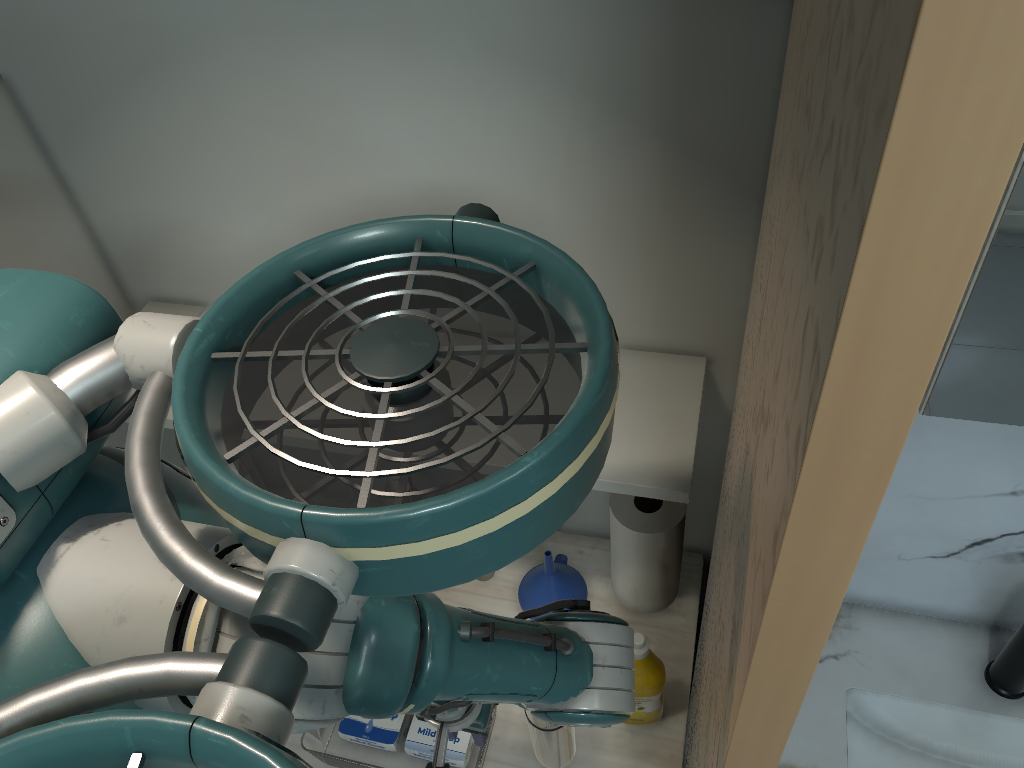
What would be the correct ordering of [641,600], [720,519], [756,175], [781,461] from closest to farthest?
[781,461]
[756,175]
[720,519]
[641,600]

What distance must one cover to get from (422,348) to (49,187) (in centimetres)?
90.6

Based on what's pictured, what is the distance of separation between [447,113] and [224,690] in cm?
70.3

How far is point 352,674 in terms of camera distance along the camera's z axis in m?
0.45

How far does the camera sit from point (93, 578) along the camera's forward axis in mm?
450

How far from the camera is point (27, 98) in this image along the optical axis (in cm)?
101.0

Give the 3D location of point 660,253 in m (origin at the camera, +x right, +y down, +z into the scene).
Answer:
(0.174, -0.153, 0.941)

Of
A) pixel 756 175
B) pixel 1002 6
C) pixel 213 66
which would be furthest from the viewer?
pixel 213 66

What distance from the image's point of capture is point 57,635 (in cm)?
44.3

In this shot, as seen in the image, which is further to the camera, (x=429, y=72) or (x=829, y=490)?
(x=429, y=72)

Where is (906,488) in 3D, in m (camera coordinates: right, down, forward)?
(0.539, 0.143, 1.098)

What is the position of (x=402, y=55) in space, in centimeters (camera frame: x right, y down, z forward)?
(-11.5, -34.4, 84.2)

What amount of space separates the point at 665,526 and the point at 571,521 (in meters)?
0.28

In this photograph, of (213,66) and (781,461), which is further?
(213,66)

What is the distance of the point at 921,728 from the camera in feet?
4.10

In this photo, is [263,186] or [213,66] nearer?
[213,66]

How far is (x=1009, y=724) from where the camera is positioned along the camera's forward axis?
119.0 centimetres

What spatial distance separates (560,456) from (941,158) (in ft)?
0.71

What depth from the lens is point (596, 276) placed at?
990 millimetres

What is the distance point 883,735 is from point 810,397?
1.25 metres

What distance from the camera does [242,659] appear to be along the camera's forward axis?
0.32m

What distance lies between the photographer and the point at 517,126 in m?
0.87

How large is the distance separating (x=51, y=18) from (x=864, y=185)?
1005mm
